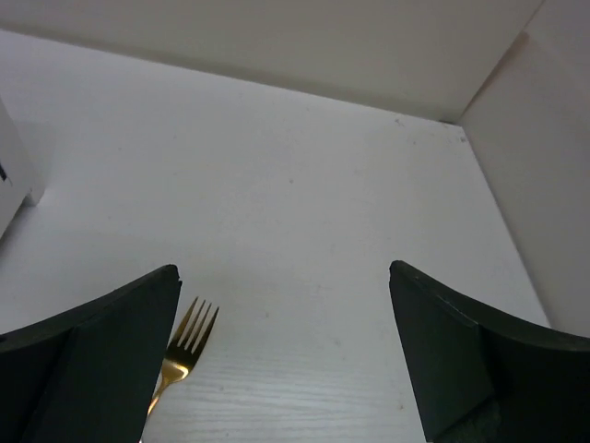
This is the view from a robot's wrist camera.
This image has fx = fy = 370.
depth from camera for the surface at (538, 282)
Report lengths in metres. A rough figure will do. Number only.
0.38

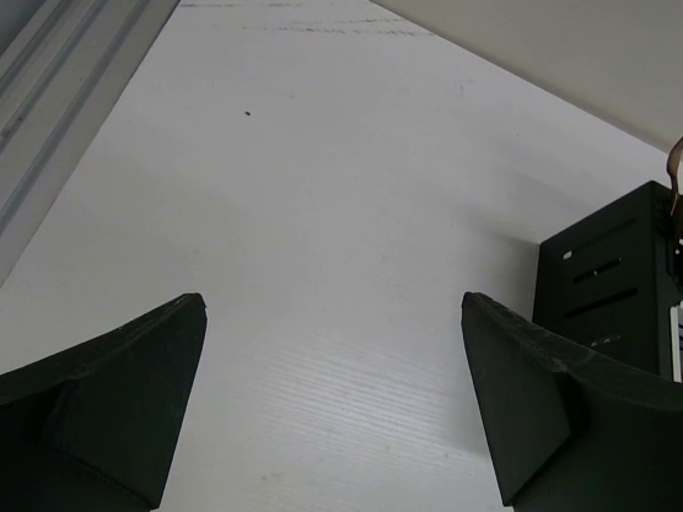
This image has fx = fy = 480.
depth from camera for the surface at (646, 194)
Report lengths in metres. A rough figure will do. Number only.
0.36

